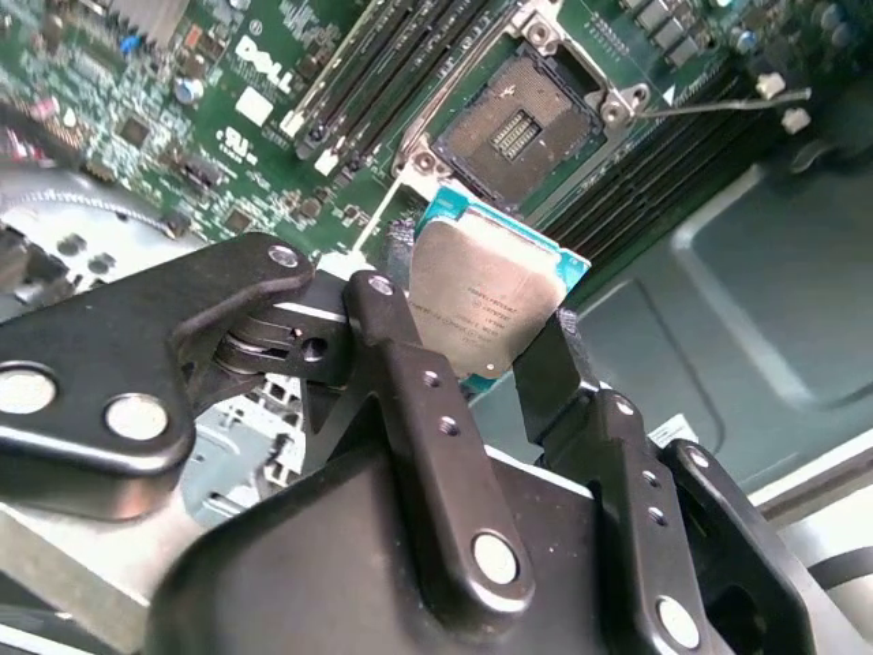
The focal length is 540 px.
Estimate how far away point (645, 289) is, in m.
0.260
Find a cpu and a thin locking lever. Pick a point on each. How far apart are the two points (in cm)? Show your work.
Cpu: at (484, 307), depth ≈ 14.6 cm
Thin locking lever: at (738, 105), depth ≈ 22.3 cm
Offset across the image ≈ 14.3 cm
Depth offset = 22.3 - 14.6 = 7.7 cm
Distance = √(offset across the image² + depth offset²) = √(14.3² + 7.7²) = 16.2 cm
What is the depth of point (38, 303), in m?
0.214
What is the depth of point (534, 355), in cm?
14.9
